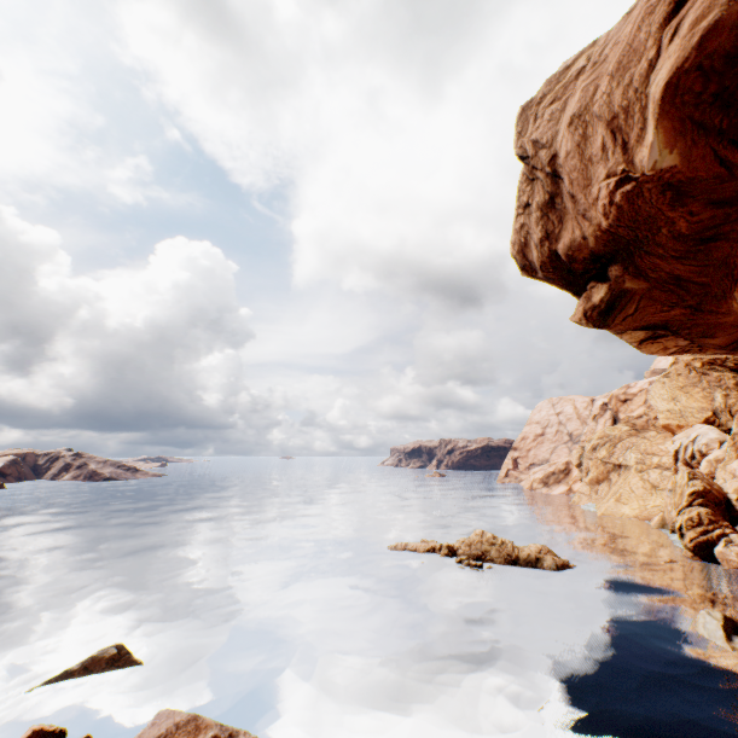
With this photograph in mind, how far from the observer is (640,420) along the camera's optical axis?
77.9 meters

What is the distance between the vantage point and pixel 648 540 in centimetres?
4410

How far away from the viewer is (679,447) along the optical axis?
55.4m

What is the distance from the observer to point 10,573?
33.1m

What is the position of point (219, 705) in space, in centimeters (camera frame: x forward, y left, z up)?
(1588, 620, -1403)

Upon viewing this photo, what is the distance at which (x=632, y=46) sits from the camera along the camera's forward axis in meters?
15.1

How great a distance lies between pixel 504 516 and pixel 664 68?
192 feet

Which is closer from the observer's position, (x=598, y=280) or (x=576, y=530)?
(x=598, y=280)

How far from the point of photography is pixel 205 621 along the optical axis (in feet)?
77.8

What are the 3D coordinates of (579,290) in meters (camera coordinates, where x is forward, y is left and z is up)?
(25.00, -13.66, 5.05)

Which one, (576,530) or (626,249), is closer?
(626,249)

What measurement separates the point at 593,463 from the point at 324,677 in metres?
71.9

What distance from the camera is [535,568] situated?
1329 inches

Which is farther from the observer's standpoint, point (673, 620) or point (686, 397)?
point (686, 397)

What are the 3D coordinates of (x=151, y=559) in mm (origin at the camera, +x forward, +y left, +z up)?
(36856, 20723, -18304)

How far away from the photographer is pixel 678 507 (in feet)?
131

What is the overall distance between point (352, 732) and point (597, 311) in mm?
22926

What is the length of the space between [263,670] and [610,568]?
30907 millimetres

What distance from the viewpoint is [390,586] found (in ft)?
97.3

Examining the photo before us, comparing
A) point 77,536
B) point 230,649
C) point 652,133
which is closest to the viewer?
point 652,133

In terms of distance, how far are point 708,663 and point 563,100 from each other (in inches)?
1174

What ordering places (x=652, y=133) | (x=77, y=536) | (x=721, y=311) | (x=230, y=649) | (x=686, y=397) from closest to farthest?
(x=652, y=133) → (x=721, y=311) → (x=230, y=649) → (x=77, y=536) → (x=686, y=397)

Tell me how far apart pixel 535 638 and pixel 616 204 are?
898 inches
